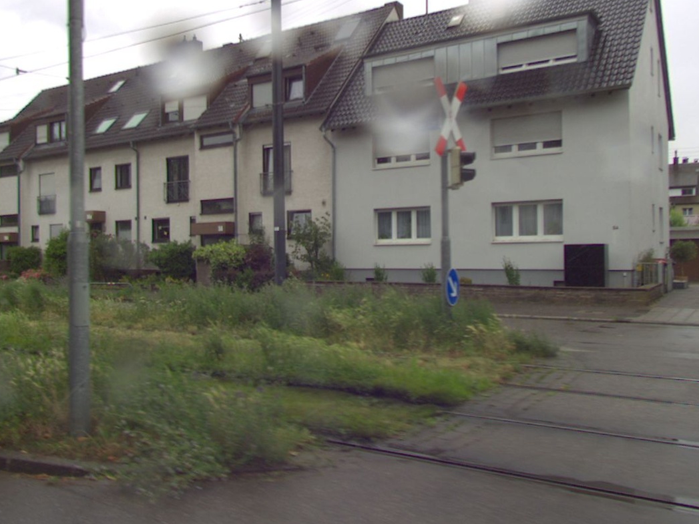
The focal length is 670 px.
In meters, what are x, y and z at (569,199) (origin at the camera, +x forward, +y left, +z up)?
(21.31, -6.81, 1.91)

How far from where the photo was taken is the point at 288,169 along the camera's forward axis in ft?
89.3

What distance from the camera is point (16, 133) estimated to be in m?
38.0

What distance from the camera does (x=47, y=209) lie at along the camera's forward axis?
35.3 meters

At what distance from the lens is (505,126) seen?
2246cm

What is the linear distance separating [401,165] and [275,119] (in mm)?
5900

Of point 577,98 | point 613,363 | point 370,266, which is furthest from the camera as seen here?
point 370,266

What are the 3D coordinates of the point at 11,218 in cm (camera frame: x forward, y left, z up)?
(3620, 1909, 236)

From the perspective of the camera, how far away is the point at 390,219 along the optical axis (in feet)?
81.4

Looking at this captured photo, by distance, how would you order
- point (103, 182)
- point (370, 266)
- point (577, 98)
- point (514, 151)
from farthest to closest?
point (103, 182)
point (370, 266)
point (514, 151)
point (577, 98)

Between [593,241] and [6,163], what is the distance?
30834mm

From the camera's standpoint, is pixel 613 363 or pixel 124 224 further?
pixel 124 224

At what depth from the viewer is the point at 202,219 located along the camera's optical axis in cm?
2855

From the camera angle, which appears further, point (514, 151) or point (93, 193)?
point (93, 193)

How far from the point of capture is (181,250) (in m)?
28.4

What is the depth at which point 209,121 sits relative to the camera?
2861 centimetres

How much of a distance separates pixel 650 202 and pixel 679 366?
1683 cm

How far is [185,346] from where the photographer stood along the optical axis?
10703mm

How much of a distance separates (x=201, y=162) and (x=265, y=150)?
122 inches

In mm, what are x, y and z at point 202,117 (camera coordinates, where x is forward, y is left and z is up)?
(29180, 6563, 6247)

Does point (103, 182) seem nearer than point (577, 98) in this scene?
No

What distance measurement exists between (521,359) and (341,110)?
18047 mm

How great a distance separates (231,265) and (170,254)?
13.9 ft
